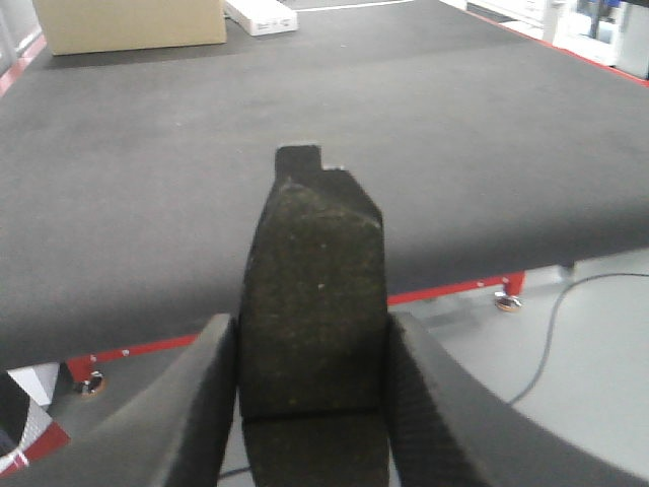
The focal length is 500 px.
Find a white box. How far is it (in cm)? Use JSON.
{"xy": [262, 17], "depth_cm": 142.0}
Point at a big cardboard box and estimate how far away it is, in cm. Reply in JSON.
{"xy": [77, 25], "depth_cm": 127.8}
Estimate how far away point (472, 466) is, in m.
0.071
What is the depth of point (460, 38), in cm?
131.0
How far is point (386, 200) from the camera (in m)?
0.660
